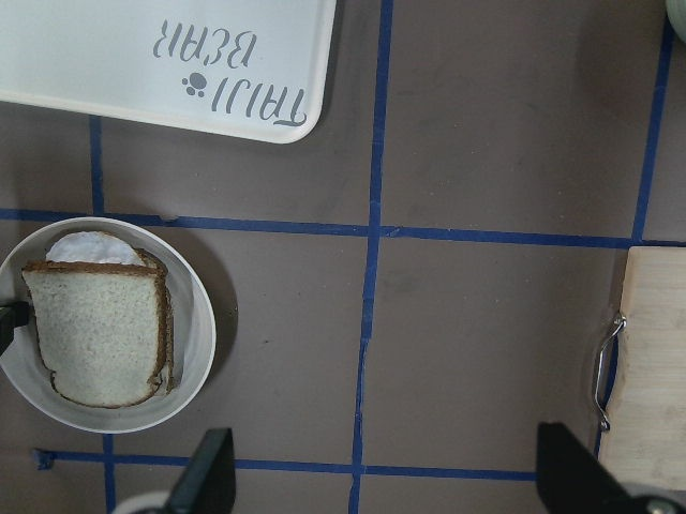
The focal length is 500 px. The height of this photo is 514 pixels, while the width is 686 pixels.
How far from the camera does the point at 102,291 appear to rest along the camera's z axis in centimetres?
40.7

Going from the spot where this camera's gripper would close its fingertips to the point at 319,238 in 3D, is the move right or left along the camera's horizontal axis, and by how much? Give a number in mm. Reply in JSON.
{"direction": "left", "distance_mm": 34}

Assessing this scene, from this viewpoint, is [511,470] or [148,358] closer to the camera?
[148,358]

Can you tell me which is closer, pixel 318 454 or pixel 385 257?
pixel 385 257

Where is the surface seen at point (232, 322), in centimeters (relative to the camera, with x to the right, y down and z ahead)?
(-10.5, 6.1, 46.5)

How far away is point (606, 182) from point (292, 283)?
0.292m

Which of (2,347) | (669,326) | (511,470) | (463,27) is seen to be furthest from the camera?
(511,470)

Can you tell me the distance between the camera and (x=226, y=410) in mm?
482

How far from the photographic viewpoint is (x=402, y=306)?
460mm

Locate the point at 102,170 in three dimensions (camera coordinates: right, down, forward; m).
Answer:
(-0.213, -0.076, 0.436)

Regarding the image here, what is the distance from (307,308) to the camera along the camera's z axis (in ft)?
1.511

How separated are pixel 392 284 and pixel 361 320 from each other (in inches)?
1.77

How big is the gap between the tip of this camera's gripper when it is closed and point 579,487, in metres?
0.061

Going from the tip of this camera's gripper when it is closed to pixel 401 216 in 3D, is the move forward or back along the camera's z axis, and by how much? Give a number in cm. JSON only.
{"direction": "forward", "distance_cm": 28.3}

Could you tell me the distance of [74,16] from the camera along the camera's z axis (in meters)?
0.408

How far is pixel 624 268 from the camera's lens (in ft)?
1.483

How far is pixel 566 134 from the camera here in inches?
16.88

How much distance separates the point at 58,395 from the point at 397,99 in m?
0.411

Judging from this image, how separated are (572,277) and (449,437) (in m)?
0.192

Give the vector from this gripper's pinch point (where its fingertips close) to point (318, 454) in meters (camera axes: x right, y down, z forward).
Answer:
(-0.038, 0.137, 0.330)

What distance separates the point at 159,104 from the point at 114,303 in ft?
0.563

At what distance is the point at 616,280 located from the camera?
454mm

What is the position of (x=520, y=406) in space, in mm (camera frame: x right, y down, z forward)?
(168, 144, 479)

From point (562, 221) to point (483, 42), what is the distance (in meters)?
0.169

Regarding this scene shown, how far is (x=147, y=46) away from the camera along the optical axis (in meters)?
0.413

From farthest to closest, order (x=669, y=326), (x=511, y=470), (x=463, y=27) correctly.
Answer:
(x=511, y=470), (x=669, y=326), (x=463, y=27)
